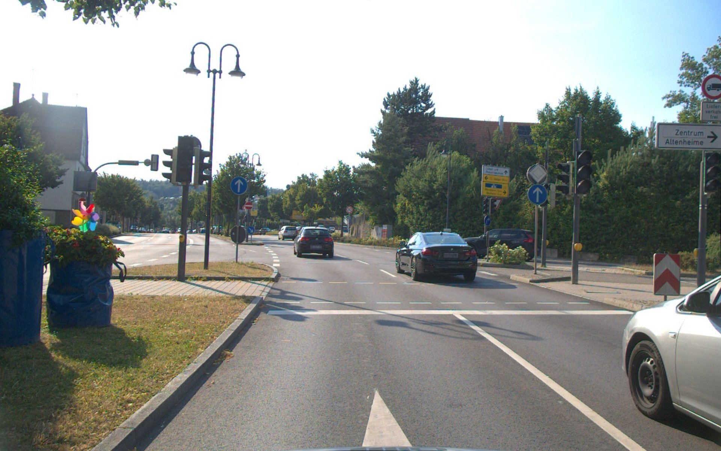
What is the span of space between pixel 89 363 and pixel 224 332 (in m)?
2.22

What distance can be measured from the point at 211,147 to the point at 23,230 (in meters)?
12.2

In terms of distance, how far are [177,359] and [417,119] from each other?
59248 millimetres

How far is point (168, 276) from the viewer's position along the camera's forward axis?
16138mm

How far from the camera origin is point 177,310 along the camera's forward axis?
9.90 meters

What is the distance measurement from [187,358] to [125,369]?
0.66 meters

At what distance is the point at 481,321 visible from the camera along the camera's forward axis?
9847 mm

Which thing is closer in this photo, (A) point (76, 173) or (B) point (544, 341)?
(B) point (544, 341)

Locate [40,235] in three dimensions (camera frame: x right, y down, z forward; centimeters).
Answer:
(-357, 14, 664)

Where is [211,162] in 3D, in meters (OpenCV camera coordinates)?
(-4.76, -1.73, 18.58)

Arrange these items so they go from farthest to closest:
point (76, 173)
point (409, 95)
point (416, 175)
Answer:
1. point (409, 95)
2. point (76, 173)
3. point (416, 175)

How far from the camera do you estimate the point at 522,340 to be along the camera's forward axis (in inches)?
328

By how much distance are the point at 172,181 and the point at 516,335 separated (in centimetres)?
1025

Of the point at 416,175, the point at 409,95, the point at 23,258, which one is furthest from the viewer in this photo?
the point at 409,95

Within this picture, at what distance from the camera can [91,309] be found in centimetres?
778

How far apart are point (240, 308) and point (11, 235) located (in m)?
4.30

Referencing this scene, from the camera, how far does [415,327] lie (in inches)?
362

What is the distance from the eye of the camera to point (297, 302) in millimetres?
12027

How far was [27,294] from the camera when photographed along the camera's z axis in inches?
259

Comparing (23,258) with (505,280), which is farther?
(505,280)

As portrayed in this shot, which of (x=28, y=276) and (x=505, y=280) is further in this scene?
(x=505, y=280)

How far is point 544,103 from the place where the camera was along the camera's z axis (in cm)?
5474

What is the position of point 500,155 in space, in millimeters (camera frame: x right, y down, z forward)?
(12144, -5712, 54830)
